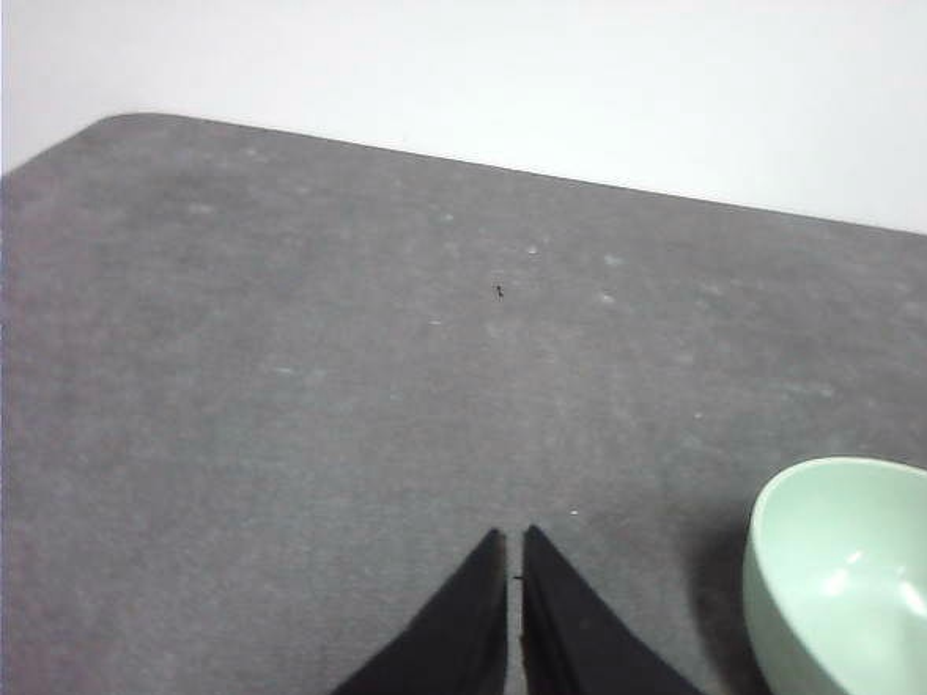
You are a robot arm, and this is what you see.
Do we move right or left to line up with the green bowl located at (882, 604)?
=> Right.
After going 9 inches forward, am I still short of the green bowl located at (882, 604)? (Y/N)
=> N.
In camera terms, does the TCP go up or down to point at the green bowl located at (882, 604)?
=> Down.
